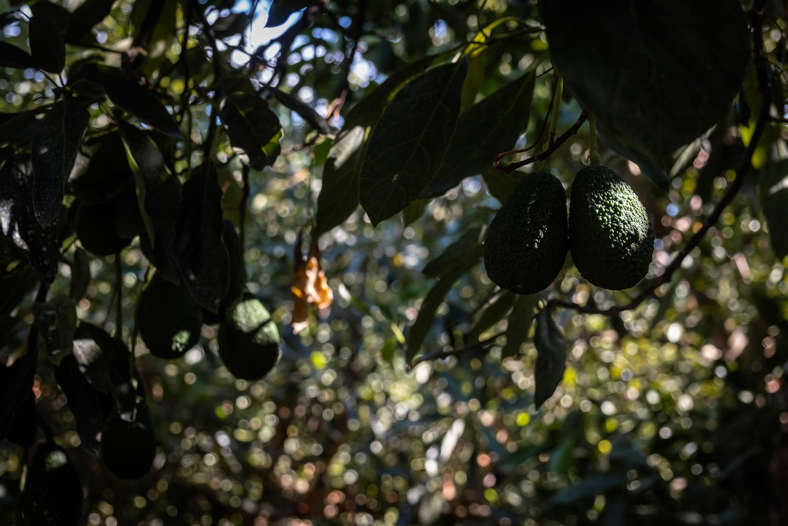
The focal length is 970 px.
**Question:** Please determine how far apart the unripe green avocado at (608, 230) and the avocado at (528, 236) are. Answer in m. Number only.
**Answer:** 0.058

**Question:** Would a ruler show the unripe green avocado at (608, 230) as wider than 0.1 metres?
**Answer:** no

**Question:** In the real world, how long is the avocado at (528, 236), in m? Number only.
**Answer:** 0.092

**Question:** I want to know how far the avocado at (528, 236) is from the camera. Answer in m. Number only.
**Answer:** 0.724

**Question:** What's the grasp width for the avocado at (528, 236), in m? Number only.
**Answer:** 0.061

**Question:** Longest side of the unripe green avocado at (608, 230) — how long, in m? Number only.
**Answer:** 0.093

